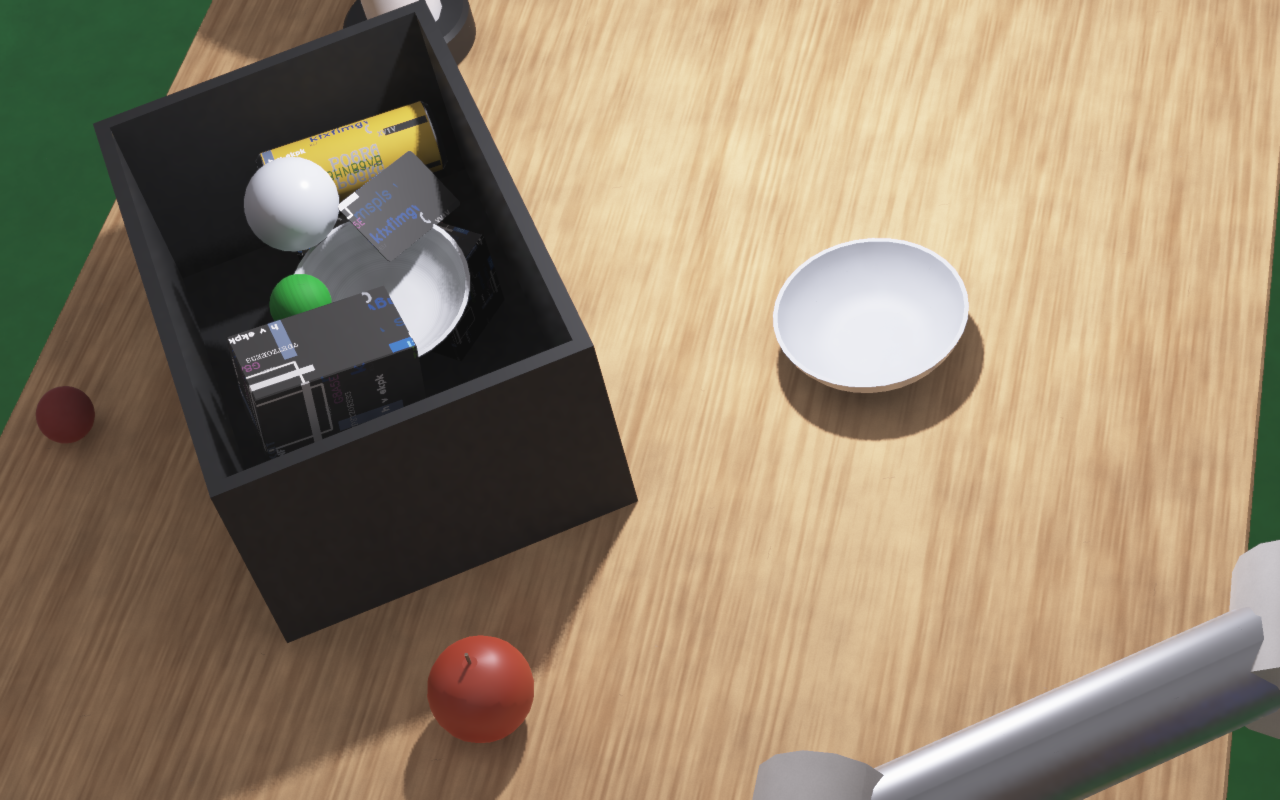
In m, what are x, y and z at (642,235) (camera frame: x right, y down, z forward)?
(0.002, -0.126, 1.760)

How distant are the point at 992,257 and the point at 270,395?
0.55m

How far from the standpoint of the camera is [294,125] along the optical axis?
5.711 feet

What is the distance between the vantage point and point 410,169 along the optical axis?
1.66 metres

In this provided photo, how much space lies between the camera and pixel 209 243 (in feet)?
5.89

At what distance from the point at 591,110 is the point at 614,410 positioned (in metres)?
0.31

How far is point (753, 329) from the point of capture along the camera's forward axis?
1.68 m

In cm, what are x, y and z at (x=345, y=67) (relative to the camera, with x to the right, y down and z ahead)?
(-21.9, -24.8, 171.9)

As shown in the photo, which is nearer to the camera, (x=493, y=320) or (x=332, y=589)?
(x=332, y=589)

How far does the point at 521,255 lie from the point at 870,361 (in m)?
0.26

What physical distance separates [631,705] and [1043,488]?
1.031 feet

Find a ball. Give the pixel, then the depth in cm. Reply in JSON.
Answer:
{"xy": [297, 296], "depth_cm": 157.8}

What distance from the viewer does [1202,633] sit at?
3.678 ft

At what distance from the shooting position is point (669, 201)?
1.78 meters

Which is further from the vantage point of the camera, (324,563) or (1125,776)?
(324,563)

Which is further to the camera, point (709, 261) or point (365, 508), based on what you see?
point (709, 261)

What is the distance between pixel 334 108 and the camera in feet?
5.72

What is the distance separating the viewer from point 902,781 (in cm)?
107.3
